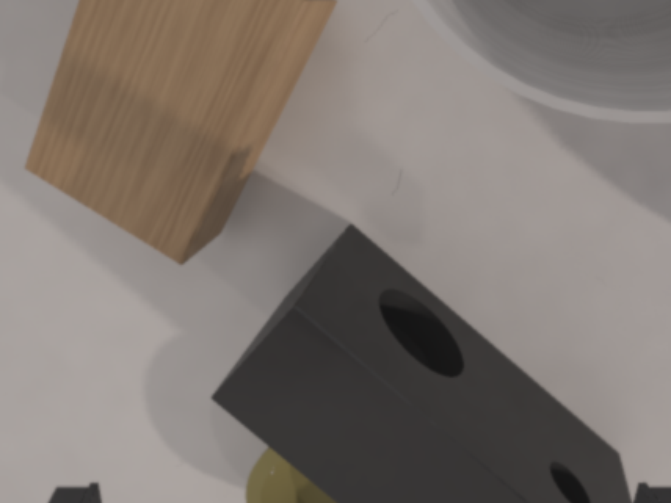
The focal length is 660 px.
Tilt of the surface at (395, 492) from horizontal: 0 degrees
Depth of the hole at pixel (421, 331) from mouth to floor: 1.0 cm
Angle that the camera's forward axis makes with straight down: 25 degrees
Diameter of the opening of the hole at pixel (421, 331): 2.8 cm
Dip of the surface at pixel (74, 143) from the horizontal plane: 0 degrees
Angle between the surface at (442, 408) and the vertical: 0 degrees
